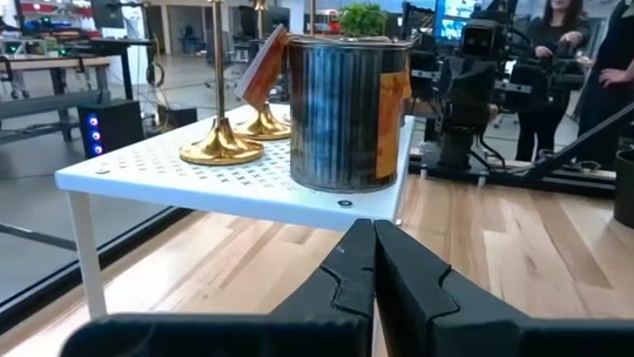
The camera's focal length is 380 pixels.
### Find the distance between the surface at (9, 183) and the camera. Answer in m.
approximately 2.94 metres

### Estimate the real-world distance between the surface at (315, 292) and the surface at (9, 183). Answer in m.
approximately 3.68 metres

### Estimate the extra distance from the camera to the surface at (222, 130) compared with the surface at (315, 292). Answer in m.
approximately 0.22 metres

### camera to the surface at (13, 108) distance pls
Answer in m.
approximately 3.00 metres

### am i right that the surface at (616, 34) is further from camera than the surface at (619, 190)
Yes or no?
yes

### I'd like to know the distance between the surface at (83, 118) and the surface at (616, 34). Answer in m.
approximately 3.71 metres

